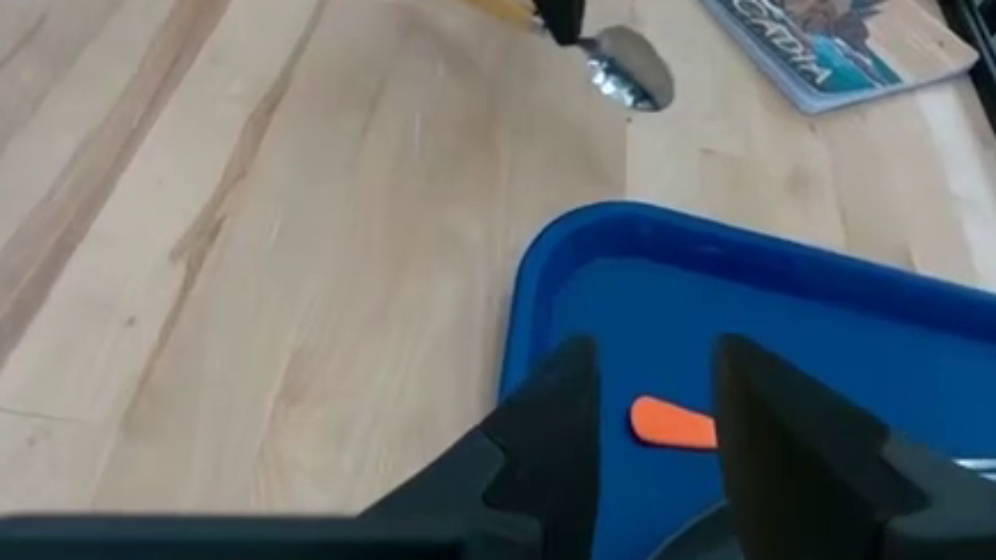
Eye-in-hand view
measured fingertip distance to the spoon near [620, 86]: 13.7 inches
